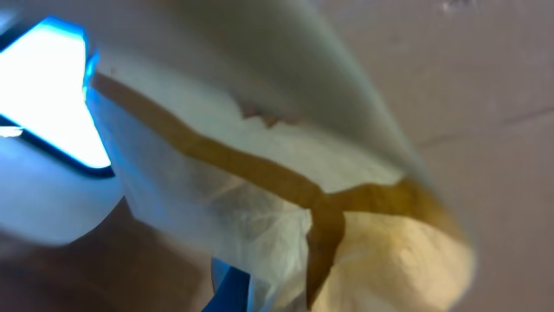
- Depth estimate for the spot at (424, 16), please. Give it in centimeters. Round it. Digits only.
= 17
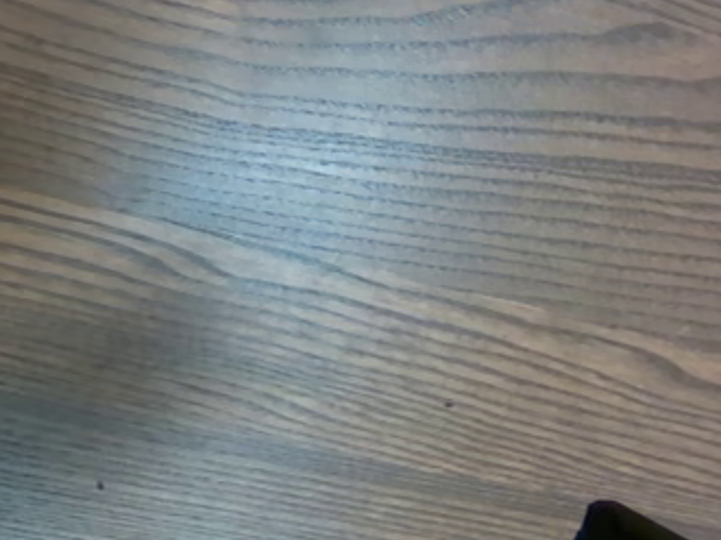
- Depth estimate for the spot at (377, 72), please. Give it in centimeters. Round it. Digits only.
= 26
